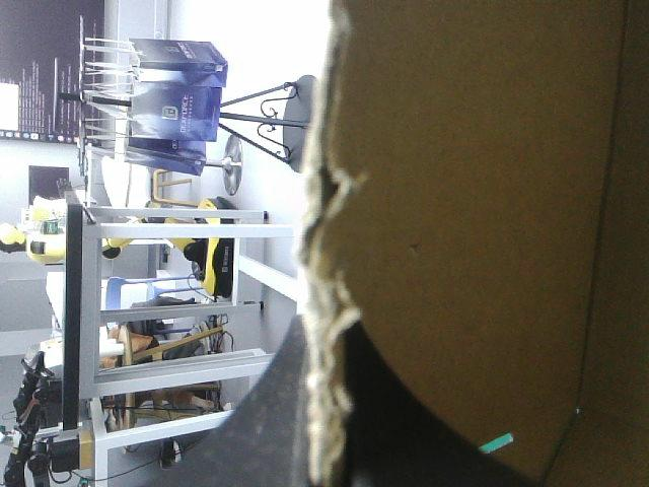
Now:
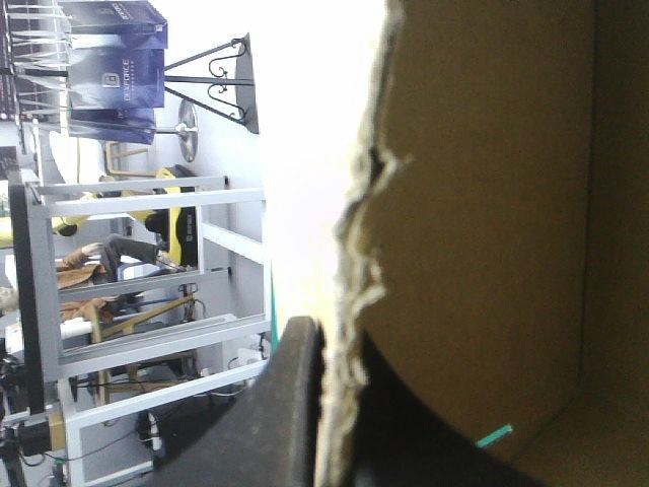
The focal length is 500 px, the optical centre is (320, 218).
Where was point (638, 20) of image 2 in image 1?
out of view
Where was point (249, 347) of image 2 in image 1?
hidden
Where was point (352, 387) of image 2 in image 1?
on the gripper
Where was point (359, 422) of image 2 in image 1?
on the gripper
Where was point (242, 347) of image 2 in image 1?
hidden
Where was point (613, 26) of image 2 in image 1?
out of view
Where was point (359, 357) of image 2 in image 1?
on the gripper
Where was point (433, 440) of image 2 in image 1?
on the gripper
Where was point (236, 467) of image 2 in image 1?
on the gripper
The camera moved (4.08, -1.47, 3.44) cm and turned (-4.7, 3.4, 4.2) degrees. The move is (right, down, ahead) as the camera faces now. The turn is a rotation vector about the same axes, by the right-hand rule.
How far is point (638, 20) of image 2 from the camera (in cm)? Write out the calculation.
Same point in image 1: out of view, so can't triangulate
Estimated depth ≈ 20.3 cm
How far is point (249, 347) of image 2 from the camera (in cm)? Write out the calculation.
Same point in image 1: hidden, so can't triangulate
Estimated depth ≈ 335.0 cm
